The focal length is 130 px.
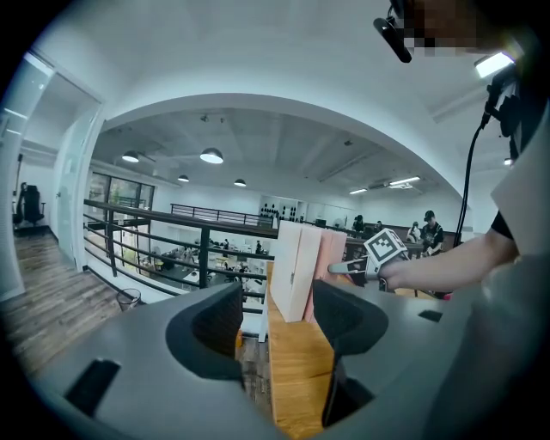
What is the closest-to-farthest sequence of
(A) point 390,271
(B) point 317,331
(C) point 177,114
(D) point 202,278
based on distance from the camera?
1. (A) point 390,271
2. (B) point 317,331
3. (D) point 202,278
4. (C) point 177,114

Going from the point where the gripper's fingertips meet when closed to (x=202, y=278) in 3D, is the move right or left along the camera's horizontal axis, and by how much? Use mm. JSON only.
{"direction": "left", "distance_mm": 635}

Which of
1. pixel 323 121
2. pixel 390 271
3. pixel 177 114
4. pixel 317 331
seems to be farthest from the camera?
pixel 177 114

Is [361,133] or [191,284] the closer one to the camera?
[191,284]

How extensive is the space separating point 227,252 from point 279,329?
80.2 cm

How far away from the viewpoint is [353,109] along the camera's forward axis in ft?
3.110

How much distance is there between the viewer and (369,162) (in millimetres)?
3669

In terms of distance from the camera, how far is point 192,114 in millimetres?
2466

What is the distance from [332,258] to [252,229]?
2.384 ft

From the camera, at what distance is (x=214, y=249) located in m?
0.999

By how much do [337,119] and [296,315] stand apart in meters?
1.548

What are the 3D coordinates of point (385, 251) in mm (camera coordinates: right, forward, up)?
(246, 235, -73)

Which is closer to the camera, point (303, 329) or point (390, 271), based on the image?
point (390, 271)

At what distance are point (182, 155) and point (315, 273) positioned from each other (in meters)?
6.650

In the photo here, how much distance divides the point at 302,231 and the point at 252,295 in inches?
36.59

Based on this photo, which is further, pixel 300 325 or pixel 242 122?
pixel 242 122

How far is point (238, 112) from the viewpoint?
260.7cm

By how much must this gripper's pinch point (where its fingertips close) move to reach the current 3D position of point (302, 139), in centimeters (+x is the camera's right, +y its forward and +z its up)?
(83.1, 345.7, 247.0)

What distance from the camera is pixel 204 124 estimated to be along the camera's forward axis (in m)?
2.927

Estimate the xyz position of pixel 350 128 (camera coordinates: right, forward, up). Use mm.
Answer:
(784, 1091, 948)

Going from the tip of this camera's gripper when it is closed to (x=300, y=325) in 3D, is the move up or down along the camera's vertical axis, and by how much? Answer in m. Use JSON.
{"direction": "down", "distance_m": 0.295}

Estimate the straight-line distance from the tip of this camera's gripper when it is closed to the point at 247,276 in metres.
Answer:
1.038

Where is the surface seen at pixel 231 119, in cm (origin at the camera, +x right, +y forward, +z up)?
(-116.2, 285.5, 264.8)

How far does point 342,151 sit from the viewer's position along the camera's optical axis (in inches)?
145.16

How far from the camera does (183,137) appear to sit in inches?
135.11

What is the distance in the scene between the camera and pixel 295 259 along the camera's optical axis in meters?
0.369

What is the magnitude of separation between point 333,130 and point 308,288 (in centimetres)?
379.7
